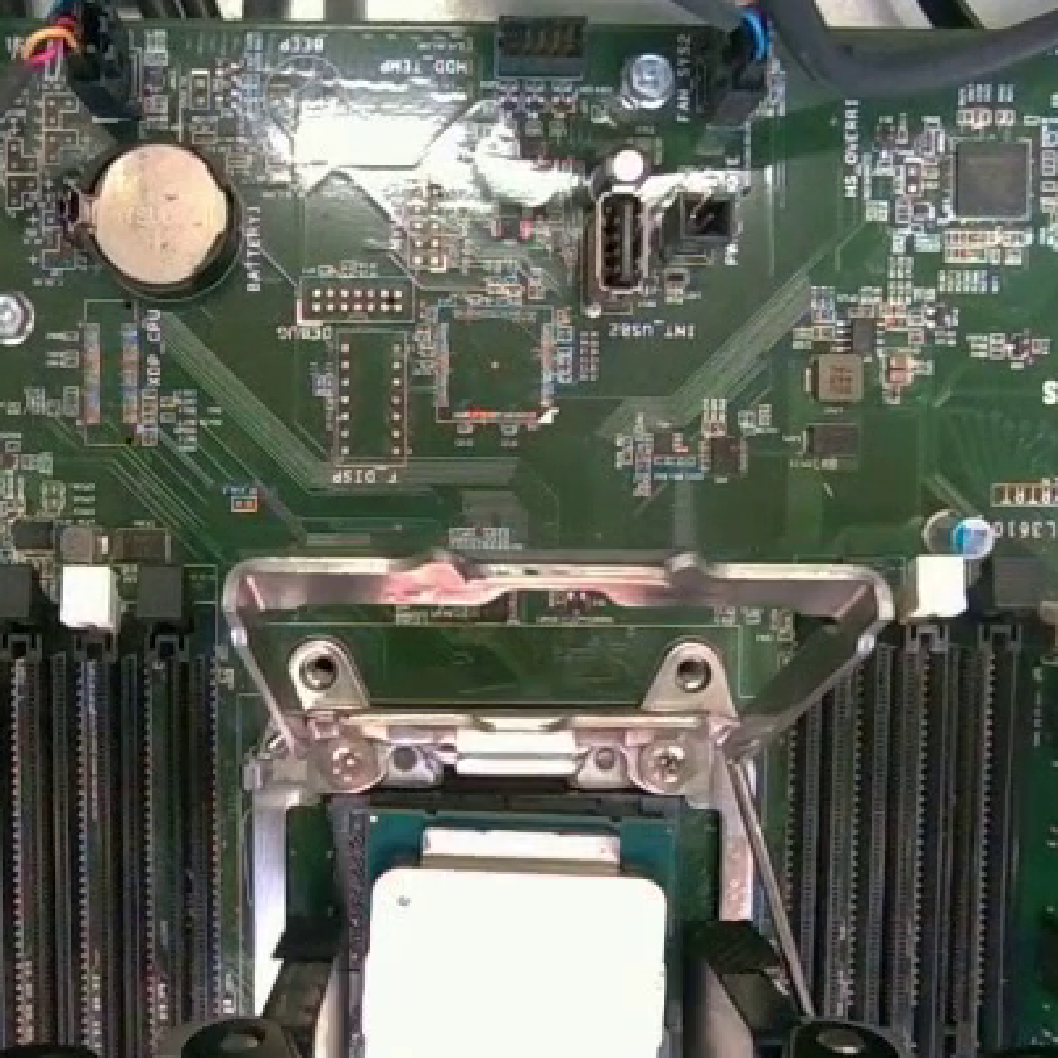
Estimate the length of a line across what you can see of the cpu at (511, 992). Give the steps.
Real span: about 4.3 cm
Endpoints: (363, 987), (664, 999)
Apparent span = sqrt((664 - 363)^2 + (999 - 987)^2) = 301 px
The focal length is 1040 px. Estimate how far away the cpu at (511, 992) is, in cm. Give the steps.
Depth = focal length * real span / apparent span = 1040 * 4.3 / 301 = 14.9 cm
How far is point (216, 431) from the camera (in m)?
0.157
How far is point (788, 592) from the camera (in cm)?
15.8
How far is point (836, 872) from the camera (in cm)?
15.9
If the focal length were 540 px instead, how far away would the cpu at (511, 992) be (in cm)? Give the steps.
Depth = focal length * real span / apparent span = 540 * 4.3 / 301 = 7.7 cm
